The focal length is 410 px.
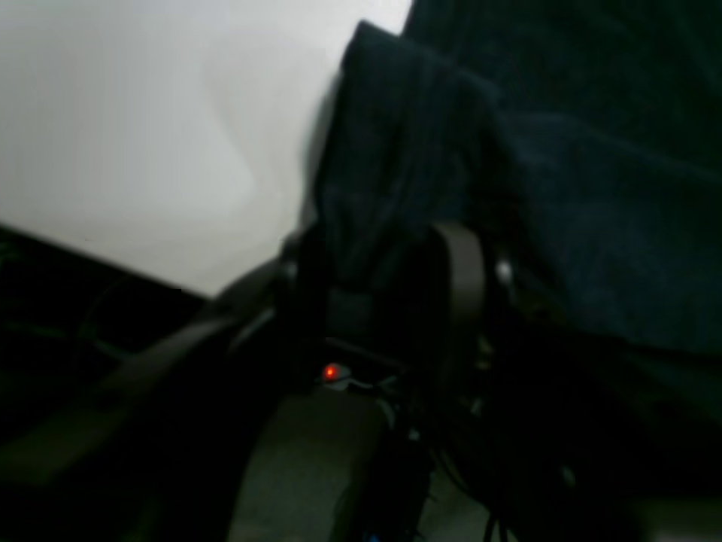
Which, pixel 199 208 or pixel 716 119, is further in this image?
pixel 716 119

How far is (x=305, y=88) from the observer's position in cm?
11.7

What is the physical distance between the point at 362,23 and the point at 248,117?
4.2 centimetres

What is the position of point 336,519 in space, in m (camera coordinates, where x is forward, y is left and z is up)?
(0.866, 0.051, -0.530)

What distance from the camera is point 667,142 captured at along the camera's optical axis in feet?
0.470

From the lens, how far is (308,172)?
0.117 metres

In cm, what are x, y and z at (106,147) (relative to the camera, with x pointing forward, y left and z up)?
(10.9, 6.6, 3.2)

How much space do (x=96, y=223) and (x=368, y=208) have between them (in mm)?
70

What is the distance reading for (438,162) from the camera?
114mm

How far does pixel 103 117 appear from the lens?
109mm

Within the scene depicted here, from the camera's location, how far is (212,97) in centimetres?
11.3

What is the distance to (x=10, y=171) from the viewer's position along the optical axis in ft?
0.346

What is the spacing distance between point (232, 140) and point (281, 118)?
0.048 feet

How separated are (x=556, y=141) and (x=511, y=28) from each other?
0.128ft

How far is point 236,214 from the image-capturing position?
0.113 metres
